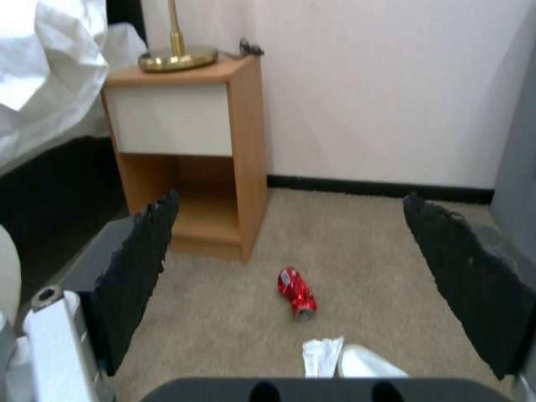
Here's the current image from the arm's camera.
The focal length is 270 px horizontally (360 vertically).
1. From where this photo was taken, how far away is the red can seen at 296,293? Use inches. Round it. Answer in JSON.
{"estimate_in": 28}
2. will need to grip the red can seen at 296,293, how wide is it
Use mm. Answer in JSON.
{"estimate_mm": 65}
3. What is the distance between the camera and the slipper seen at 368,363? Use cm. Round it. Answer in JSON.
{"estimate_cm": 57}
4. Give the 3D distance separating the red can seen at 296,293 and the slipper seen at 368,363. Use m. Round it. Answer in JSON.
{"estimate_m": 0.21}
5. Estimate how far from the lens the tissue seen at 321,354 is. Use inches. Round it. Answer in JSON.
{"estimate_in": 24}
